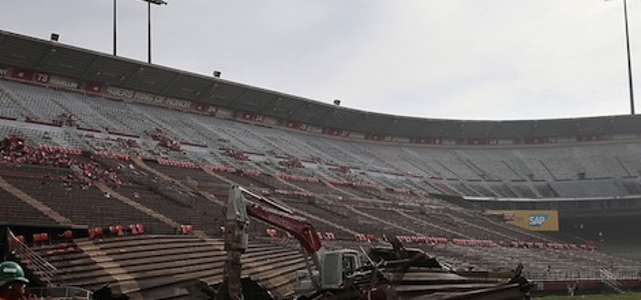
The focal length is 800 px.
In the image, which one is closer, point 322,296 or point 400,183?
point 322,296

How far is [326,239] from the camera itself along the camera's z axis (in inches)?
1789

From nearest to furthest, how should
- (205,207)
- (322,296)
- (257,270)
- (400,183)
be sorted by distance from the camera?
(322,296) < (257,270) < (205,207) < (400,183)

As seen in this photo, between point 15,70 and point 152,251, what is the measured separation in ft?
98.0

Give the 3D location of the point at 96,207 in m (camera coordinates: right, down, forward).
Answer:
(-10.33, 2.67, 36.68)

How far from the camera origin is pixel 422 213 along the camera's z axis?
6201cm

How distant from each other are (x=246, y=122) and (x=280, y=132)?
3.52m

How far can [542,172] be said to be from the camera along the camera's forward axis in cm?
8021

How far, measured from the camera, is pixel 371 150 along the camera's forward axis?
7953 centimetres

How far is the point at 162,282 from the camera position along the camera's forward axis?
28671mm

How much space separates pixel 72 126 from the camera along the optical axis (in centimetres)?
5221

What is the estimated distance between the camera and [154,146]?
179 feet

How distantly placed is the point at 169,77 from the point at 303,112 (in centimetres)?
1580

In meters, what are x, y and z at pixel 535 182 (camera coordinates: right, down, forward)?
(20.80, 3.11, 78.67)

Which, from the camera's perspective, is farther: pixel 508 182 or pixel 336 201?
pixel 508 182

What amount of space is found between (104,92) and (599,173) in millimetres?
46914

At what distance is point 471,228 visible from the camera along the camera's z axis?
61.4 metres

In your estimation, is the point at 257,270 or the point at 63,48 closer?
the point at 257,270

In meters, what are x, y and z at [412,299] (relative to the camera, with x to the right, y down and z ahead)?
(2.66, 4.32, 23.30)

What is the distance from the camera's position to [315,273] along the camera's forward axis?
27.4 meters

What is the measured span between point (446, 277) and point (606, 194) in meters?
55.4

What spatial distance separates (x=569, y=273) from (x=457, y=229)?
455 inches

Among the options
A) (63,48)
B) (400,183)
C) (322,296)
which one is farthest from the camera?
(400,183)
